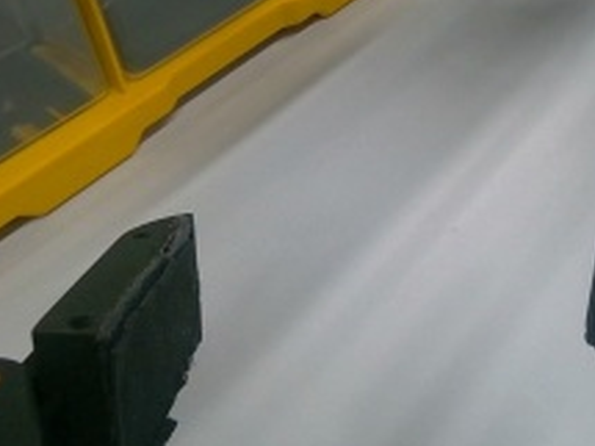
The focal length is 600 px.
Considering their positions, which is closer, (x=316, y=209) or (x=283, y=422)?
(x=283, y=422)

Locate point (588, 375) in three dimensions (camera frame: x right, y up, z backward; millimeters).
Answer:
(102, -53, -203)

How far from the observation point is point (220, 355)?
8.67 inches

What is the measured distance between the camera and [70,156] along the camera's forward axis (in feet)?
0.862

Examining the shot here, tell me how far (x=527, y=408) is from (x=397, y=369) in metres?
0.046

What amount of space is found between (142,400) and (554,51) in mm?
310

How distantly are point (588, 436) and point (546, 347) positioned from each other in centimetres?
3.3

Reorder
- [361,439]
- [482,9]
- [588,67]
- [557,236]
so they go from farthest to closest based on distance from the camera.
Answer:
[482,9]
[588,67]
[557,236]
[361,439]

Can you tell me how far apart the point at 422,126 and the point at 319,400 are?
145 millimetres

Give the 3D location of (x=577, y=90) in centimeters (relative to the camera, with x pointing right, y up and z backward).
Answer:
(14.4, 6.8, -29.7)

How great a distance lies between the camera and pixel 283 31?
13.53 inches

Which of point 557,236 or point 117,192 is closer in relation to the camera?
point 557,236

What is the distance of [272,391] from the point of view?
0.210m

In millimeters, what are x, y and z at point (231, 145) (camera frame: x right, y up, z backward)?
(-31, 37, -288)

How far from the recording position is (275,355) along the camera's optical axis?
218 mm

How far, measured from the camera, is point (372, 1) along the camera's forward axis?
14.16 inches

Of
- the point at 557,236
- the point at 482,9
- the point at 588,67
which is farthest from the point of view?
the point at 482,9

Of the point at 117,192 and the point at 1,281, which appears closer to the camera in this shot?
the point at 1,281

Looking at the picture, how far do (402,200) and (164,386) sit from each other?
187mm

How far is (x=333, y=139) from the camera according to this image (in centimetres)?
28.6

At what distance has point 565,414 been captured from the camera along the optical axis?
19.5 cm

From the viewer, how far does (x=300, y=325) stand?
0.739ft

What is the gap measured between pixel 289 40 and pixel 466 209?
0.492 ft
